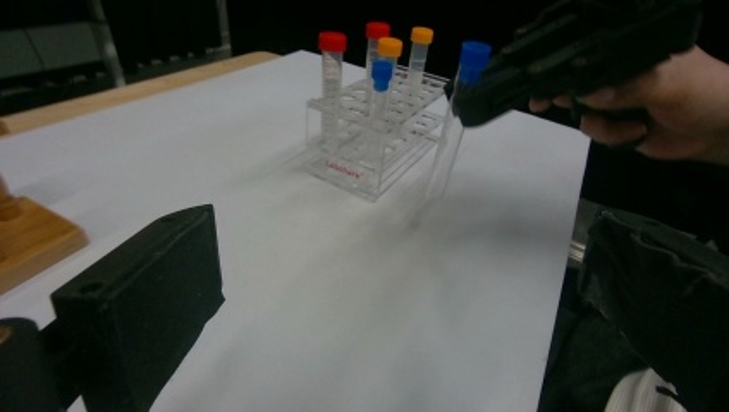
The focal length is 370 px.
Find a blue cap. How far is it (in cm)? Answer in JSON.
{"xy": [475, 48], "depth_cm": 21.2}
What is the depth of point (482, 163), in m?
0.414
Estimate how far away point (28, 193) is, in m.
0.296
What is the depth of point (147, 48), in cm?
208.0
